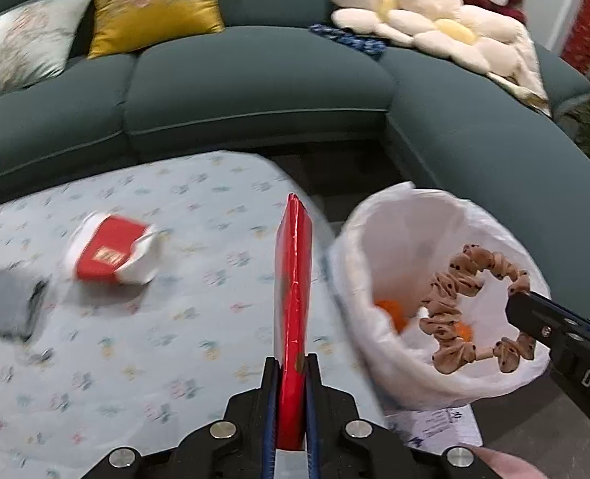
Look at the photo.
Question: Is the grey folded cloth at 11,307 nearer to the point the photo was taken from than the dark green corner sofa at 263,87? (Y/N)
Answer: Y

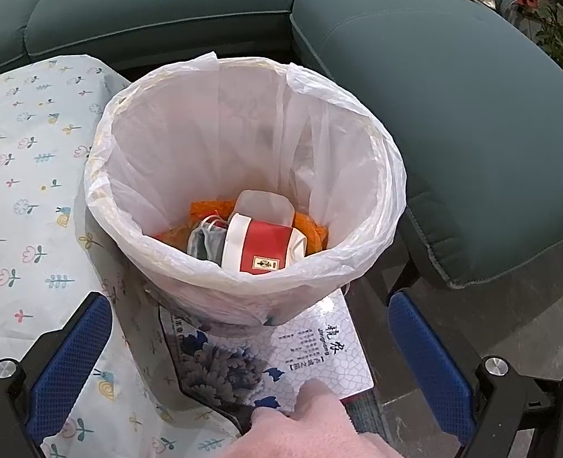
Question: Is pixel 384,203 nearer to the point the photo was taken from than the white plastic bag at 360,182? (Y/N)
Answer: Y

